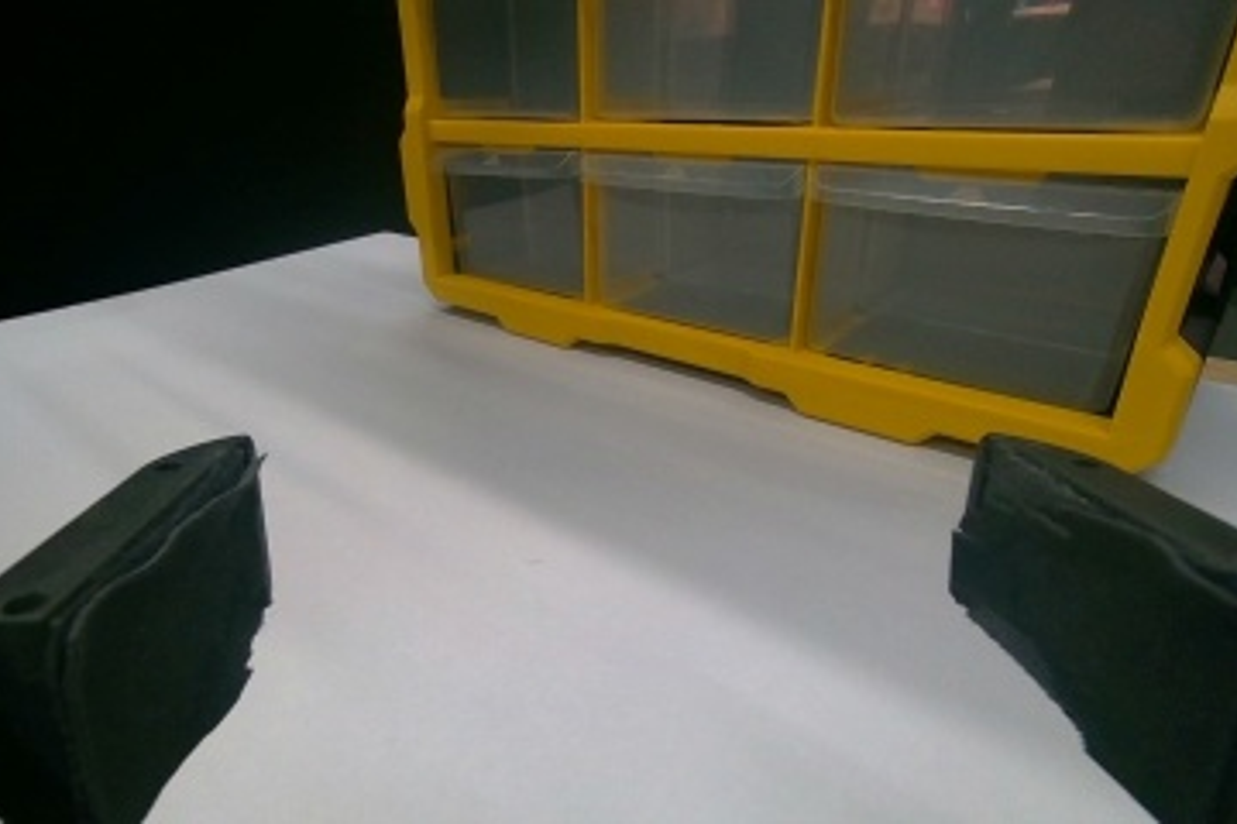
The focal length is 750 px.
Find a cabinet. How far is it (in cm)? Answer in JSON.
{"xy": [847, 145], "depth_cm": 28.5}
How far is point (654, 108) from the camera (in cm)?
34.6
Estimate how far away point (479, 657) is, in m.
0.210
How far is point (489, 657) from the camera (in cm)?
21.0
